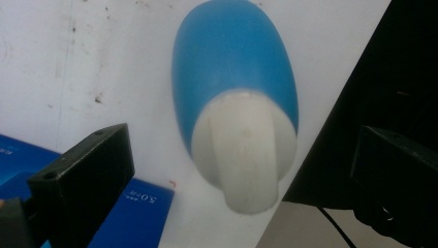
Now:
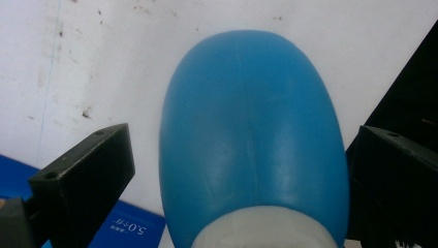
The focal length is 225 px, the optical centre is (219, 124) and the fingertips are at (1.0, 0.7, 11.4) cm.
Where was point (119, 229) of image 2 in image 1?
[133, 199]
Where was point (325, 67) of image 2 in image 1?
[302, 44]
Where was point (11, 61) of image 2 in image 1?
[32, 56]
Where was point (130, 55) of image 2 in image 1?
[134, 44]
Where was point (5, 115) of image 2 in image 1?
[27, 105]
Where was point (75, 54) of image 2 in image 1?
[87, 46]
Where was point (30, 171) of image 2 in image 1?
[51, 155]
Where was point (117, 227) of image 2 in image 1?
[131, 197]
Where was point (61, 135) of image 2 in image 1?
[76, 120]
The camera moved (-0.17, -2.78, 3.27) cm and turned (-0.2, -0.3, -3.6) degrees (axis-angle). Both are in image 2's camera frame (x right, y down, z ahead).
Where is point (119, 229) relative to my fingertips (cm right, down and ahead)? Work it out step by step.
In image 1: (133, 199)
Lens distortion: small
With the camera's turn undone = (133, 199) rotated by (0.2, 0.3, 3.6) degrees = (130, 192)
Disparity in y = 192 - 229 = -37 px
Pixels from centre = 192 - 124 = 68 px
Depth = (focal length × move down - pixels from centre × move ahead) / disparity = (225 × (-2.78) - 68 × 3.27) / (-37) = (-625.5 - 222.36) / (-37) = -847.86 / (-37) = 22.9 cm
Right of the camera ≈ -10.3 cm
Down from the camera ≈ 10.9 cm
Offset = (right, down, depth) - fingertips = (-10.3, 10.9, 22.9) - (1.0, 0.7, 11.4) = (-11.3, 10.2, 11.5) cm
Would closing now pinch that exact spot? no
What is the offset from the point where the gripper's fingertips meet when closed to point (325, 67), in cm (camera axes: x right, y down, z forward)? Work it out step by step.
In image 1: (302, 44)
Lens distortion: small
With the camera's turn undone = (302, 44) rotated by (0.2, 0.3, 3.6) degrees = (308, 48)
Disparity in y = 48 - 67 = -19 px
Pixels from centre = 48 - 124 = -76 px
Depth = (focal length × move down - pixels from centre × move ahead) / disparity = (225 × (-2.78) - (-76) × 3.27) / (-19) = (-625.5 - (-248.52)) / (-19) = -376.98 / (-19) = 19.8 cm
Right of the camera ≈ 9.5 cm
Down from the camera ≈ -5.0 cm
Offset = (right, down, depth) - fingertips = (9.5, -5.0, 19.8) - (1.0, 0.7, 11.4) = (8.5, -5.7, 8.4) cm
Would closing now pinch that exact spot? no
